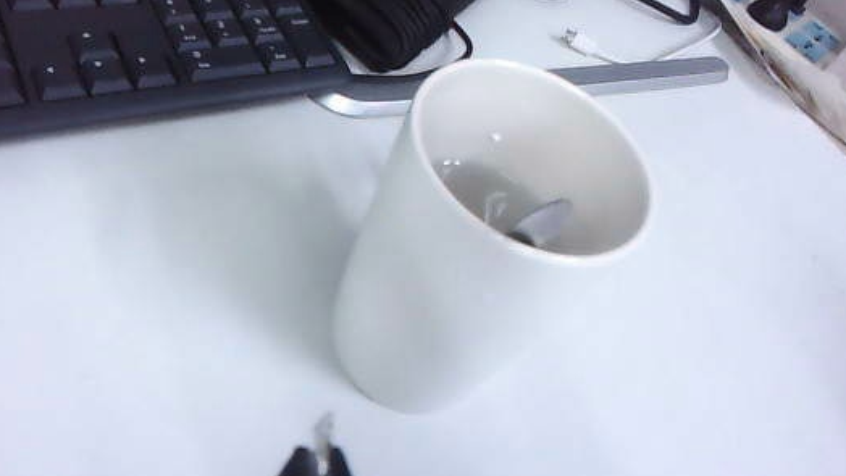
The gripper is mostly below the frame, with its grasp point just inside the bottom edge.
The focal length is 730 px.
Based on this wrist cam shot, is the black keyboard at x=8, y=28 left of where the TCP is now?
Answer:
yes
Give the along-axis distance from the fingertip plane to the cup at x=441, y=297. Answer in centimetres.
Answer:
11.1 cm
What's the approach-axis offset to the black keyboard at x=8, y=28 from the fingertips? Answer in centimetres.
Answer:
24.5 cm
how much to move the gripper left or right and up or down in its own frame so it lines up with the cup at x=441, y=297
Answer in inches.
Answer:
right by 0.9 in; down by 2.3 in
